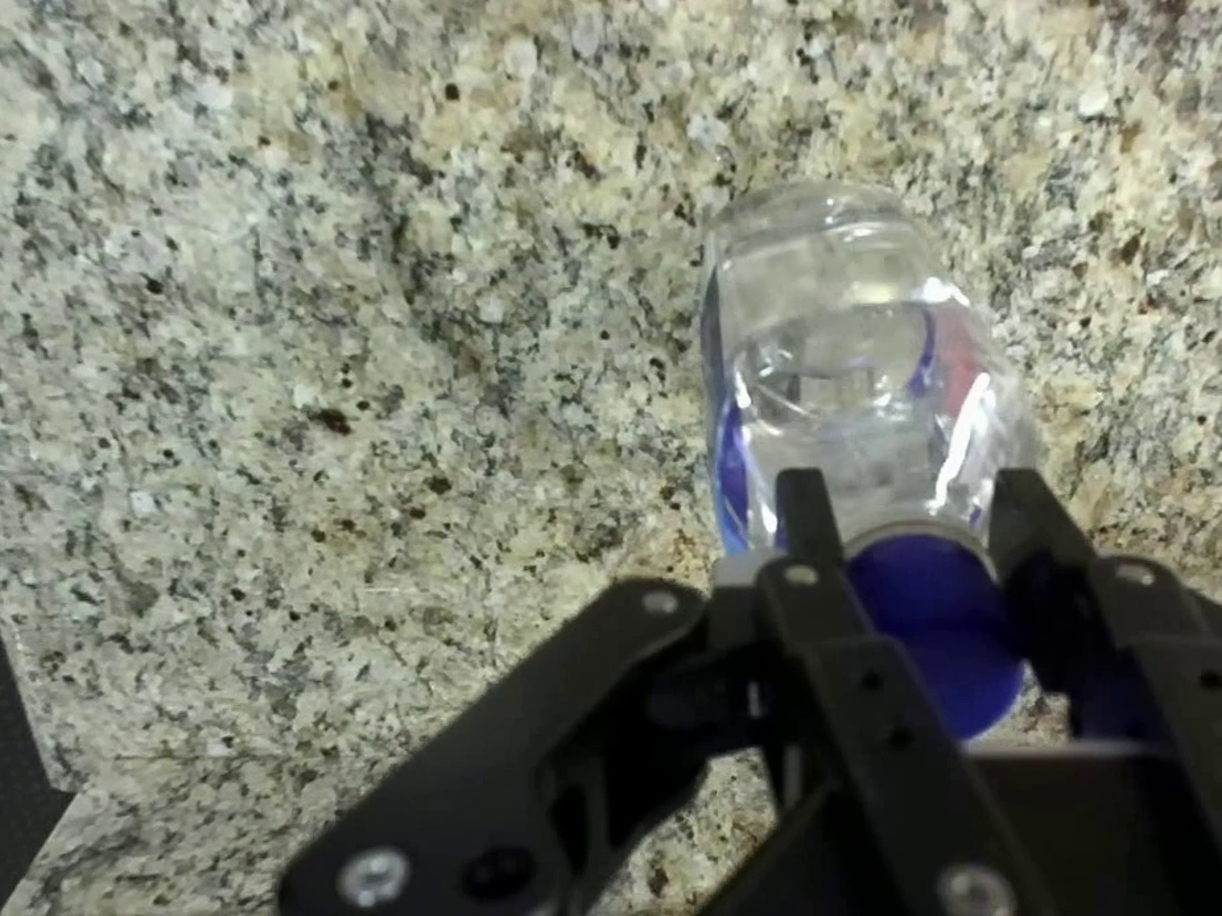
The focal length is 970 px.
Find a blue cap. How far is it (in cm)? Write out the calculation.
Location: (921, 577)
Opposite edges: (888, 538), (1012, 708)
Span in pixels = sqrt((1012 - 888)^2 + (708 - 538)^2) = 210 px
Physical span: about 3.3 cm
Distance = focal length * physical span / span in pixels = 970 * 3.3 / 210 = 15.2 cm
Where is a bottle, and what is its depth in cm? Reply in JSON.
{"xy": [898, 392], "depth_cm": 19.3}
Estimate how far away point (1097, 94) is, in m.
0.31
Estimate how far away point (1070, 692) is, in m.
0.14
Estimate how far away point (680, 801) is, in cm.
12.2
